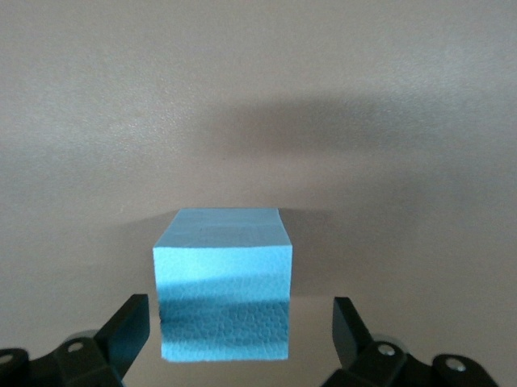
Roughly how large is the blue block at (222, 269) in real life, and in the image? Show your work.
Actual size ≈ 7.8 cm
Endpoints: (222, 209), (222, 360)
Size in pixels = 360 − 209 = 151 px
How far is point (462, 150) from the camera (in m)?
0.189
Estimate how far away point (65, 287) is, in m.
0.193
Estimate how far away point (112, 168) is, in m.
0.179
